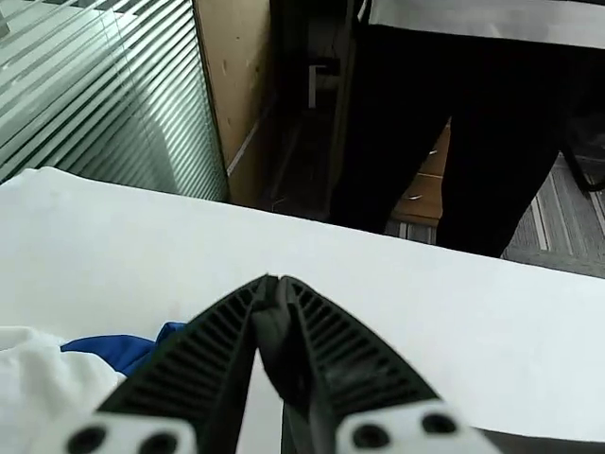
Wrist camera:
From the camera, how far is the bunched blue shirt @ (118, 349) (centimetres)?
40.4cm.
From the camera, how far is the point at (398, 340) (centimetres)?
44.0cm.
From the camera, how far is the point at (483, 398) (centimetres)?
40.4cm.
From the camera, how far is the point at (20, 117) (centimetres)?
66.2cm.
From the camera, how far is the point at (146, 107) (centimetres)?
98.9cm.
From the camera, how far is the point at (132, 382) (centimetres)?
8.7cm.
